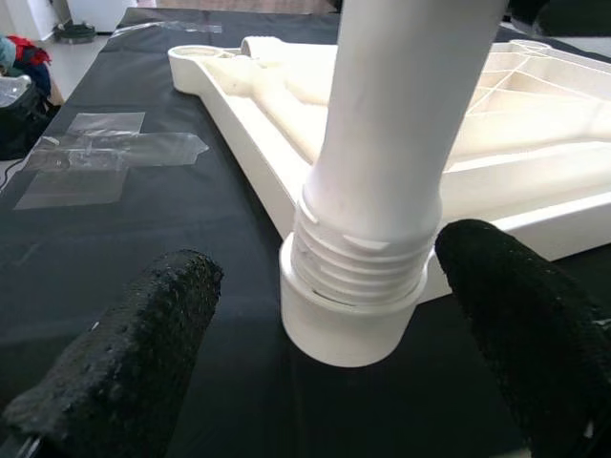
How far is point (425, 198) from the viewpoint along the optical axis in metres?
0.10

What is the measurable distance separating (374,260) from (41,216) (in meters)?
0.25

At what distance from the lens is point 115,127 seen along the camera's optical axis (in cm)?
37.6

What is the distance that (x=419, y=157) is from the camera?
0.315 ft

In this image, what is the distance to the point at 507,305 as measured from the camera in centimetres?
7.5

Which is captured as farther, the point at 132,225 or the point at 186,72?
the point at 186,72

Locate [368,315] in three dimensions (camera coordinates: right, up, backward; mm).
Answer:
(21, -29, -129)

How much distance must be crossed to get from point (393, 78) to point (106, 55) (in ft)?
2.04

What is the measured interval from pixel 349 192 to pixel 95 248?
0.637 feet

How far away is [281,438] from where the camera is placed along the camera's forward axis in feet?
0.54

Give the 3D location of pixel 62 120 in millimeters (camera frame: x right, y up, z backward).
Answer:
(-240, 107, -383)

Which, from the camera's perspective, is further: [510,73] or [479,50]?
[510,73]

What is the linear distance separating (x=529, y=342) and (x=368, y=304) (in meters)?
0.06

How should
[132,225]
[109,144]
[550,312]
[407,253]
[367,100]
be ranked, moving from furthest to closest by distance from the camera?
[109,144], [132,225], [407,253], [367,100], [550,312]

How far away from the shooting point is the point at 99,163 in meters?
0.32

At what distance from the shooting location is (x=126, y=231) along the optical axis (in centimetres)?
25.3

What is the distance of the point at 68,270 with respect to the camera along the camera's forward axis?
0.22 m

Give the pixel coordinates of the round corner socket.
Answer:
(344, 329)
